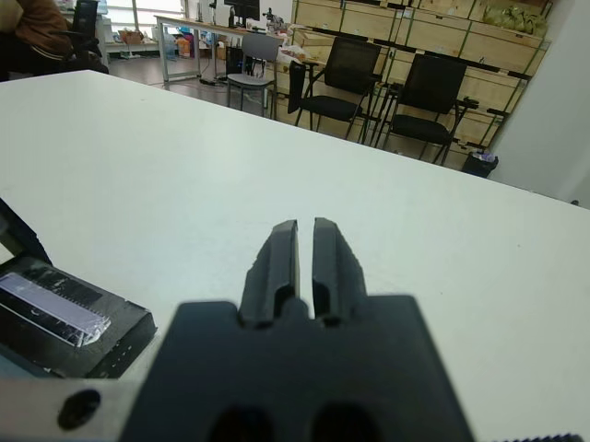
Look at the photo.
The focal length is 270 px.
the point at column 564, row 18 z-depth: 198.3 cm
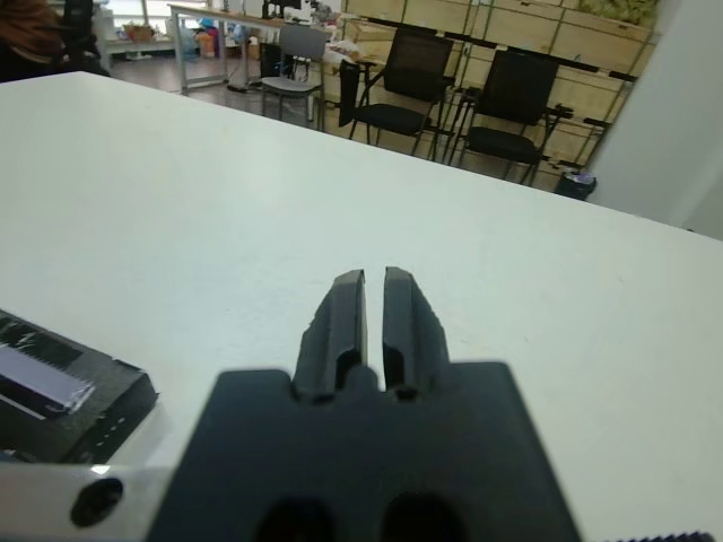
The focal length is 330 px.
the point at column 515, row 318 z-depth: 29.2 cm
